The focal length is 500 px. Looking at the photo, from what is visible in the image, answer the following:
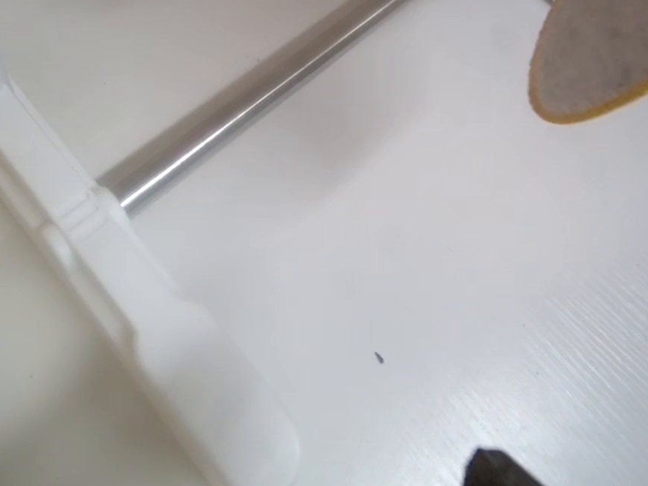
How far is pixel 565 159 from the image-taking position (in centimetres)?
32.7

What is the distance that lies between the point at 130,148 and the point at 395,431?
0.174 metres

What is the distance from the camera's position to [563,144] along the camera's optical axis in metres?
0.331

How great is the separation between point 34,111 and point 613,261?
0.306 m

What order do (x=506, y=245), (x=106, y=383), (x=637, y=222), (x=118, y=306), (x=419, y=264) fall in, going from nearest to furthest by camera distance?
(x=118, y=306) < (x=106, y=383) < (x=419, y=264) < (x=506, y=245) < (x=637, y=222)

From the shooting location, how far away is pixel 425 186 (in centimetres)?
28.8

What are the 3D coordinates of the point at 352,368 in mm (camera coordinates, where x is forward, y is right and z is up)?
(239, 10, -52)

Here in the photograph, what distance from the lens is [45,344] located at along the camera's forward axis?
19.6 cm

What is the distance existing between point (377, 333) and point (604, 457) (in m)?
0.112

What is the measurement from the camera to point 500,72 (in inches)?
13.32

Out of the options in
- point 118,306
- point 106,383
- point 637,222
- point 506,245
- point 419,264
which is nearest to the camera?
point 118,306

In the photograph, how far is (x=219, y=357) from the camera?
181mm

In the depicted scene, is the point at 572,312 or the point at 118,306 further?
the point at 572,312

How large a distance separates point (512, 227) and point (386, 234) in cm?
7.4

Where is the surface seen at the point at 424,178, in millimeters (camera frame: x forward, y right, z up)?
(290, 52, 34)

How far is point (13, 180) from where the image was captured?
0.600 ft

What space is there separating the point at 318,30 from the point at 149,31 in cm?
10.4

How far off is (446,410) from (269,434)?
0.100 metres

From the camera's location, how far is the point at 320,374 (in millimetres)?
233

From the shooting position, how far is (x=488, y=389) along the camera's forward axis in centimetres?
25.8

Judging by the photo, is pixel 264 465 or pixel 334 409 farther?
pixel 334 409

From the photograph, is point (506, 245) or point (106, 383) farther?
point (506, 245)

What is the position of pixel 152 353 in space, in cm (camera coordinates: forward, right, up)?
(17.3, -6.1, -3.6)
